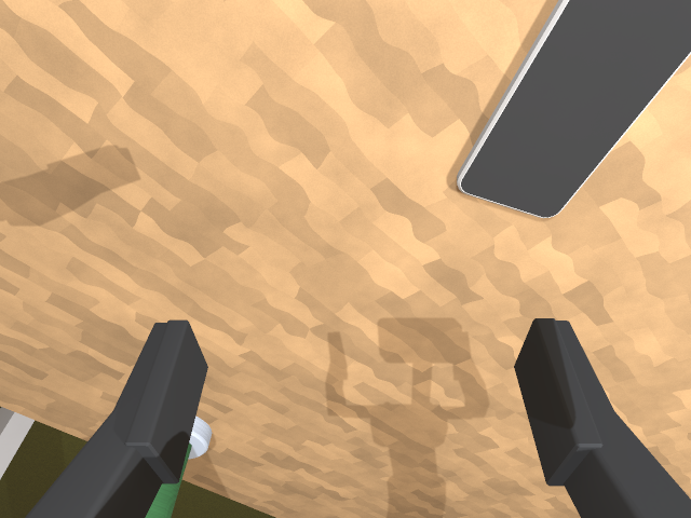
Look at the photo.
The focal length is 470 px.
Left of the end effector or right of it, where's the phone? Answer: right
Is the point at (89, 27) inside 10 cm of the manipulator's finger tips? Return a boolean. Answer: False
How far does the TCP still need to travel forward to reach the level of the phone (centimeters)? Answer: 16.5
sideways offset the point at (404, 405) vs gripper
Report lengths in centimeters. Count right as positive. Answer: +5.5
